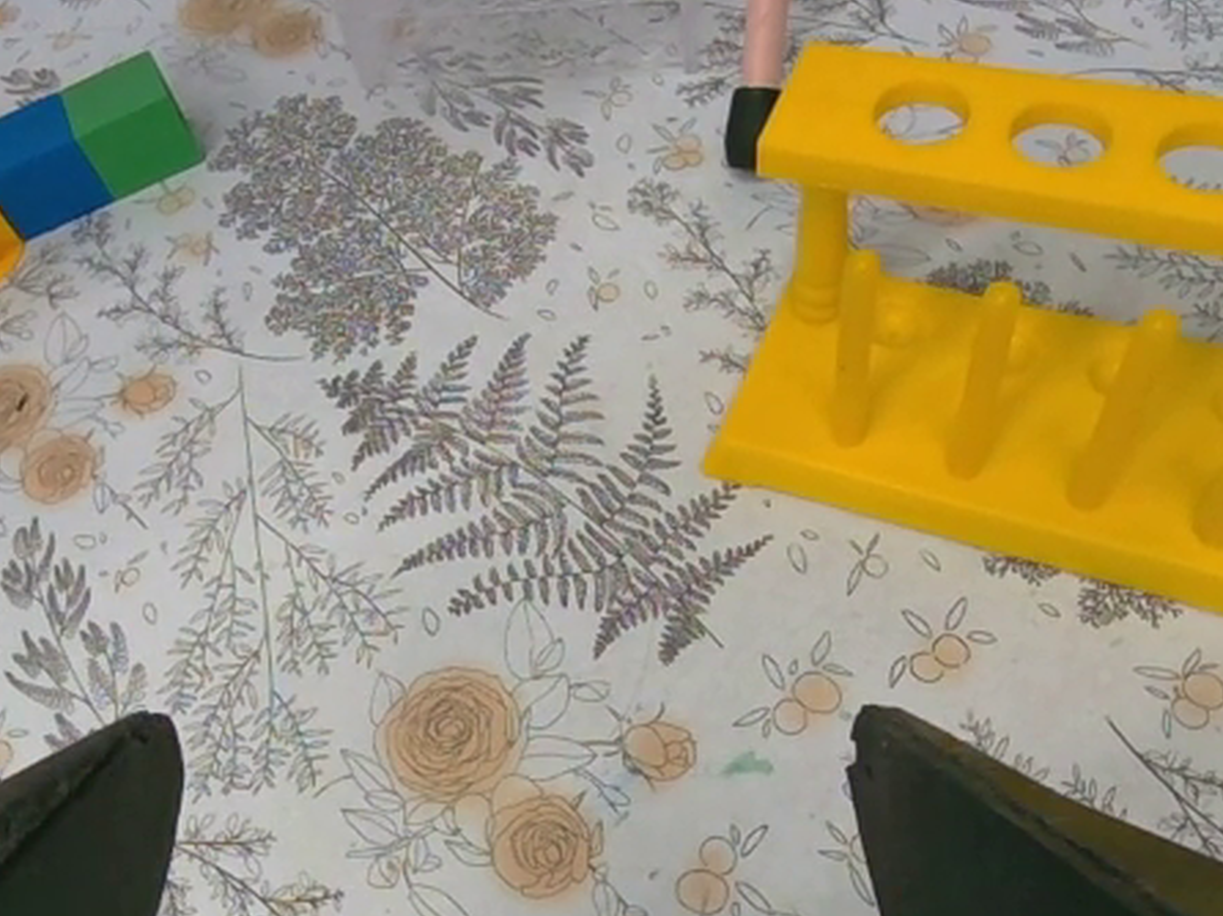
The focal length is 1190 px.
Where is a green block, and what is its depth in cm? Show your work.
Position in the image: (132, 127)
Edge pixels: (84, 150), (175, 105)
Size in the image = √((175 - 84)² + (150 - 105)²) = 102 px
Physical size ≈ 3.8 cm
Distance from the camera = focal length × physical size / size in the image = 1190 × 3.8 / 102 = 44.3 cm
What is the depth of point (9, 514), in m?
0.392
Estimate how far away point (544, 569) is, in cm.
34.5
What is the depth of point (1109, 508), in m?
0.306
